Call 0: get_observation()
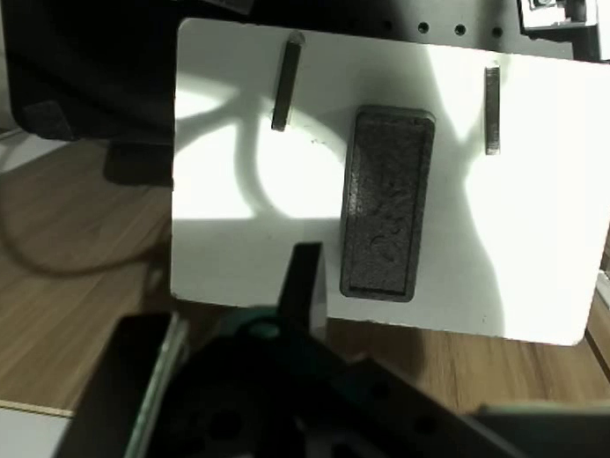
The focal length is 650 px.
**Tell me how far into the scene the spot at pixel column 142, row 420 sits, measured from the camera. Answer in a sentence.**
The distance from the camera to the spot at pixel column 142, row 420 is 9.5 cm.

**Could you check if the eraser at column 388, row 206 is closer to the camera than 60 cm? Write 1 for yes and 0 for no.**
1

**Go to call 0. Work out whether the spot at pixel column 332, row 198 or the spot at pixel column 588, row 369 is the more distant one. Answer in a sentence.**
Between the spot at pixel column 332, row 198 and the spot at pixel column 588, row 369, the object deeper in the scene is the spot at pixel column 588, row 369.

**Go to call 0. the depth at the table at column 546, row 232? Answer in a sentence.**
Relative to the camera, the table at column 546, row 232 sits at a depth of 42.5 cm.

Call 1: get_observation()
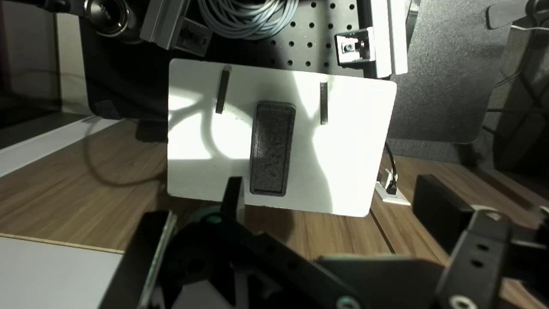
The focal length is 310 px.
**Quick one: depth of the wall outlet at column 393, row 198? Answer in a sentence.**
The wall outlet at column 393, row 198 lies at roughly 96.3 cm from the camera.

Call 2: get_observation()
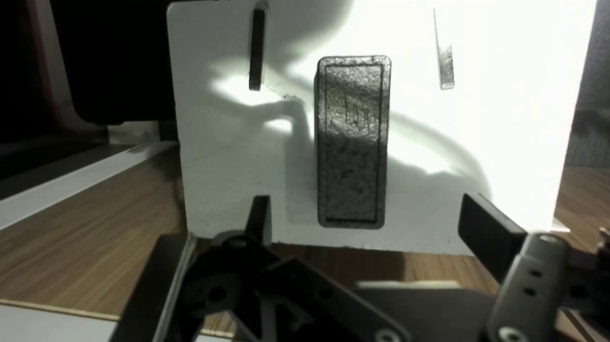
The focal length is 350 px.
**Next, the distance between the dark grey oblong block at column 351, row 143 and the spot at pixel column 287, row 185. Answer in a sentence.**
The dark grey oblong block at column 351, row 143 and the spot at pixel column 287, row 185 are 7.3 cm apart.

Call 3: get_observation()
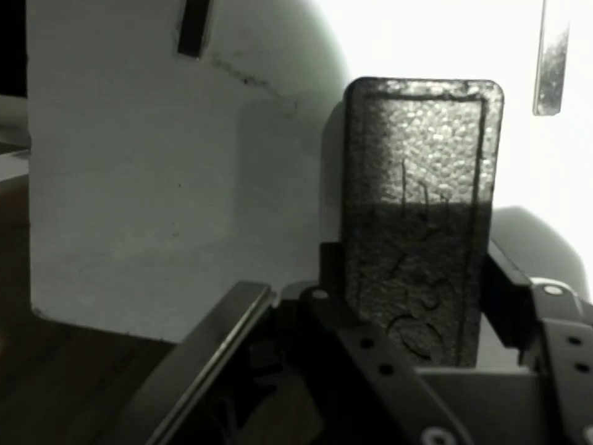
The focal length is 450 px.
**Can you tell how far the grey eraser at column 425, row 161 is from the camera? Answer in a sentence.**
Relative to the camera, the grey eraser at column 425, row 161 sits at a depth of 14.8 cm.

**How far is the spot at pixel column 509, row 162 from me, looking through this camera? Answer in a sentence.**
Measured from the camera, the spot at pixel column 509, row 162 is 18.1 cm away.

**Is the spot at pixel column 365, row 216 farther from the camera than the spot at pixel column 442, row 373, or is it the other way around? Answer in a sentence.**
Looking at the spot at pixel column 365, row 216 and the spot at pixel column 442, row 373, the one further back is the spot at pixel column 365, row 216.

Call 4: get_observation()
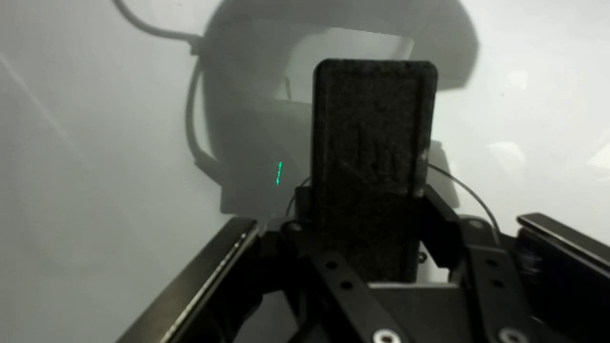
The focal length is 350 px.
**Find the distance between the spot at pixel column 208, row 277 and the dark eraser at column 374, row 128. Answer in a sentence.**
The Euclidean distance from the spot at pixel column 208, row 277 to the dark eraser at column 374, row 128 measures 9.7 cm.

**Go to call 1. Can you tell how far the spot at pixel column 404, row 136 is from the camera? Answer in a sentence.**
The spot at pixel column 404, row 136 lies at roughly 49.4 cm from the camera.

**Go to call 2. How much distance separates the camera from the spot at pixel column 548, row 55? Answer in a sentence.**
By my estimate, the spot at pixel column 548, row 55 is 23.7 cm from the camera.

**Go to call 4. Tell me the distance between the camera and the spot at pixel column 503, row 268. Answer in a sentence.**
Seen from the camera, the spot at pixel column 503, row 268 lies at a depth of 9.4 cm.

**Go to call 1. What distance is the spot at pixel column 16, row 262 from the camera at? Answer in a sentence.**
The distance between the lens and the spot at pixel column 16, row 262 is 51.6 cm.

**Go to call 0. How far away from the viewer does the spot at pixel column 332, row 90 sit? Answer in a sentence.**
By my estimate, the spot at pixel column 332, row 90 is 43.0 cm from the camera.

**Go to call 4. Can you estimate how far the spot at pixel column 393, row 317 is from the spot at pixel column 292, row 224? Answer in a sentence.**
Going straight from the spot at pixel column 292, row 224 to the spot at pixel column 393, row 317 covers 5.6 cm.

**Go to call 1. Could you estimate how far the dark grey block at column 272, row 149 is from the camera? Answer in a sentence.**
The scene depth at the dark grey block at column 272, row 149 is 43.0 cm.

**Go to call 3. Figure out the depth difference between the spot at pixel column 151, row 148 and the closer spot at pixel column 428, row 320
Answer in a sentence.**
The spot at pixel column 151, row 148 is more remote from the camera than the spot at pixel column 428, row 320 by 6.0 cm.

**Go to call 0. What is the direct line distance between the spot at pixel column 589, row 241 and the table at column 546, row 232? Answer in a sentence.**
The distance separating the spot at pixel column 589, row 241 and the table at column 546, row 232 is roughly 3.0 cm.

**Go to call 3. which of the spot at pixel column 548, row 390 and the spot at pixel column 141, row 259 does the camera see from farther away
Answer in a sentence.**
Of the spot at pixel column 548, row 390 and the spot at pixel column 141, row 259, the one farther from the camera is the spot at pixel column 141, row 259.

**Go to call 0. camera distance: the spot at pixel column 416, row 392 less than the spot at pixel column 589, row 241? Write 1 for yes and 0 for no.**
1

